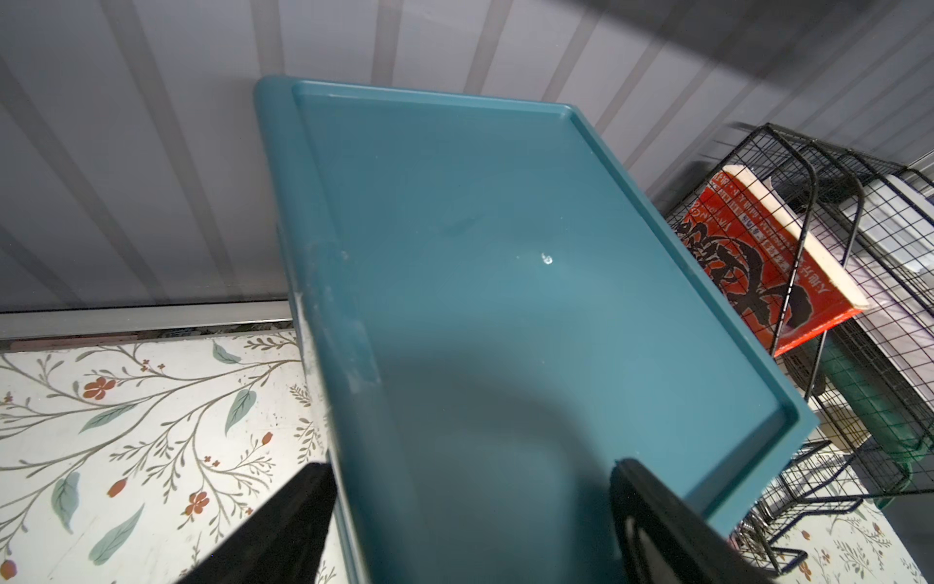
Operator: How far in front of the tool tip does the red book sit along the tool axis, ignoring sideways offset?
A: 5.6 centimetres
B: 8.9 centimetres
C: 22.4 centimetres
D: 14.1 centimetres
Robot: C
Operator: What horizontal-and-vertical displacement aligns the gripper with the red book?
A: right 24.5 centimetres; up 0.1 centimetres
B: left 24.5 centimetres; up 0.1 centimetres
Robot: A
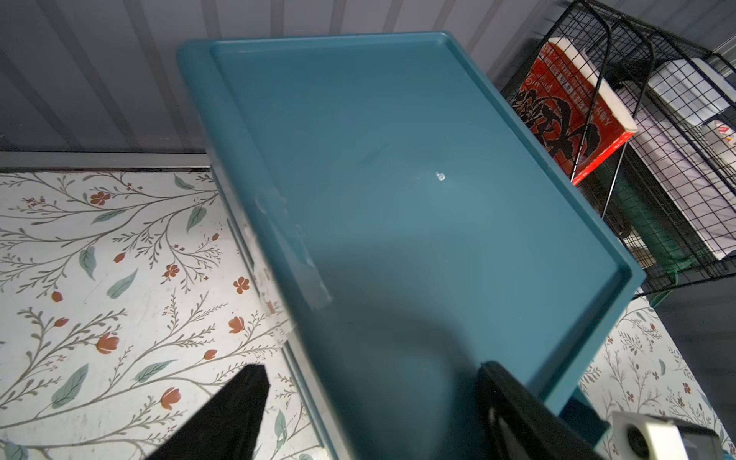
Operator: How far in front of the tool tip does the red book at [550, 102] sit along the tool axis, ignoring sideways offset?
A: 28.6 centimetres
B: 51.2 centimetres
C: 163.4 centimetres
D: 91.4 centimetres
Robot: A
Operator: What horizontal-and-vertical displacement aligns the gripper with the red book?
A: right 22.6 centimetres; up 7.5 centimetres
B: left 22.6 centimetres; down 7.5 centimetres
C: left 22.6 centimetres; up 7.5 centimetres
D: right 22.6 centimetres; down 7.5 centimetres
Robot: A
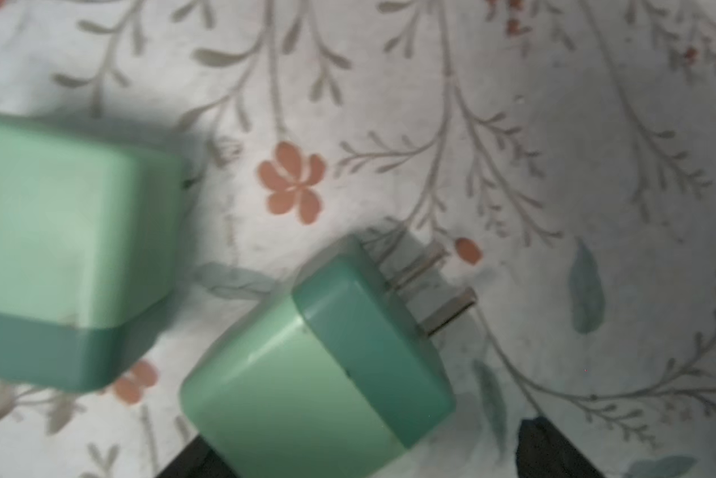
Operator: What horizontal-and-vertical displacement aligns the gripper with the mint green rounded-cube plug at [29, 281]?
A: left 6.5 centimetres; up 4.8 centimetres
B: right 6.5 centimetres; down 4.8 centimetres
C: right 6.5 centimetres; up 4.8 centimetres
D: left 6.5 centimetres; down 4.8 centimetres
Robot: A
